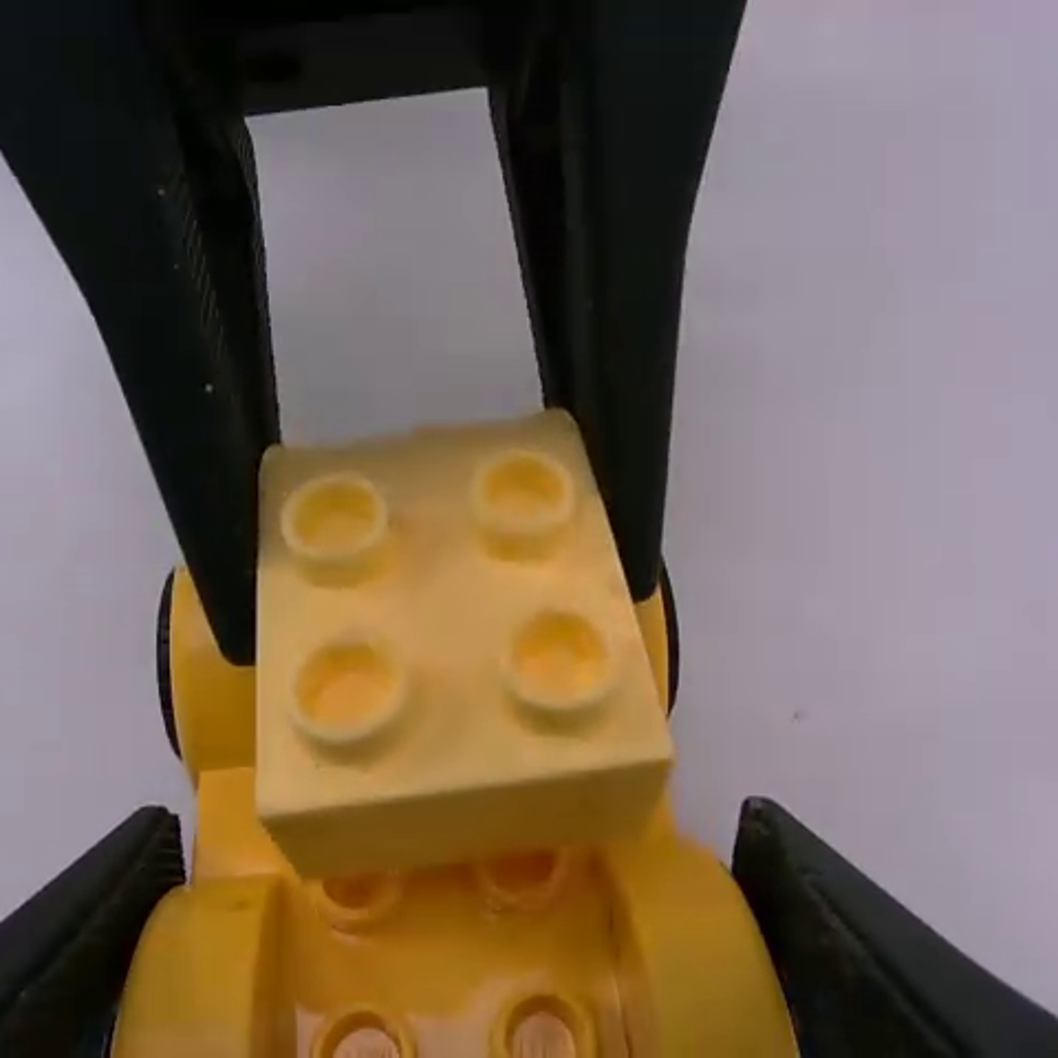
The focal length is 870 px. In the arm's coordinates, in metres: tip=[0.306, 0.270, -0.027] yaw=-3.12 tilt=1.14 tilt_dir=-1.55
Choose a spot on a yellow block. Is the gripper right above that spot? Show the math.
Yellow block: pixel (459, 693)
Going straight down, the gripper lands at: (456, 856)
Offset right in the picture ≈ 0.001 m
Offset up in the picture ≈ 0.002 m
Picture right, in the arm's axes = (cos(yaw), sin(yaw)) = (cos(-3.12), sin(-3.12)) = (-1.000, -0.022)
Picture up, in the arm's axes = (-sin(yaw), cos(yaw)) = (0.022, -1.000)
Move = offset right * picture right + offset up * picture up = 0.001 * (-1.000, -0.022) + 0.002 * (0.022, -1.000) = (-0.001, -0.002) m
New position = tip + move = (0.306, 0.270) + (-0.001, -0.002) = (0.305, 0.268) m
Length of the move = sqrt((-0.001)^2 + (-0.002)^2) = 0.002 m
Lined up (within 0.02 m)? 0.002 < 0.02, so yes
